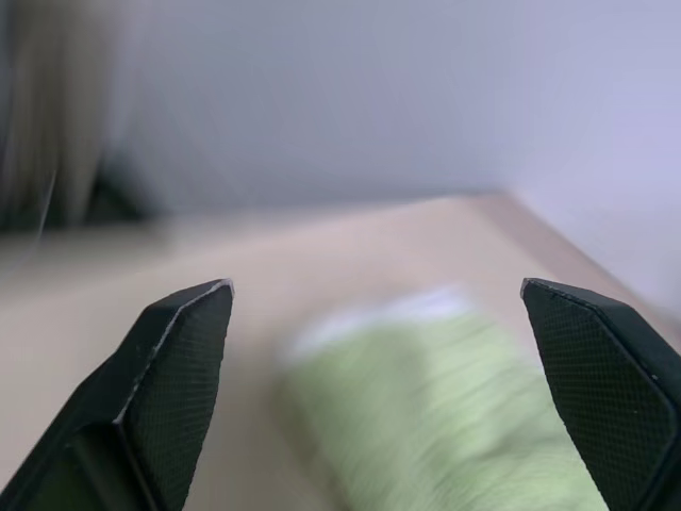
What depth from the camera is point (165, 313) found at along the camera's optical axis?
74 mm

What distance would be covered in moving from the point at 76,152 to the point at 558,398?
1.065 metres

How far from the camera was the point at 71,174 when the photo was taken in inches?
36.18

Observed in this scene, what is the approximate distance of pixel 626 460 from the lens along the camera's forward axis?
0.065m

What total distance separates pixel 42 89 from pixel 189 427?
1001mm

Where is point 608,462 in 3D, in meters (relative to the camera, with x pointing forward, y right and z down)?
(0.070, 0.045, 0.034)

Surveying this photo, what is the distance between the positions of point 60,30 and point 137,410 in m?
1.006

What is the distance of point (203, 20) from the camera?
2.727 ft

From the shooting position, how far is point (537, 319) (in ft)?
0.318

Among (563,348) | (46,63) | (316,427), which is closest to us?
(563,348)

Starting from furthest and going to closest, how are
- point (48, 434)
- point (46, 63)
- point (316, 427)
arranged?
point (46, 63) > point (316, 427) > point (48, 434)

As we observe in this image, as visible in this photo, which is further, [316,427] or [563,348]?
[316,427]

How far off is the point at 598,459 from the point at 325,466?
0.112 metres

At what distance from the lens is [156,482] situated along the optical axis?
0.203 feet

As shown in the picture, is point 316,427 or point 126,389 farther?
point 316,427

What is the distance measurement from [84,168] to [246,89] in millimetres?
414

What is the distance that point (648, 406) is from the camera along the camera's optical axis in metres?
0.061

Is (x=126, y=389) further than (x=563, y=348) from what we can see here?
No

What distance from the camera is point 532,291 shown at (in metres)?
0.100

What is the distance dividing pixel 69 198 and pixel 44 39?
310 millimetres

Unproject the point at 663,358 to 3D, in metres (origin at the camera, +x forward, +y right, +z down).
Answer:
(0.064, 0.050, 0.016)

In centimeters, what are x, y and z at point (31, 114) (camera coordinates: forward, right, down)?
(82.8, -61.3, -28.5)

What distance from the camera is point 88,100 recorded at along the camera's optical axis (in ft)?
2.855
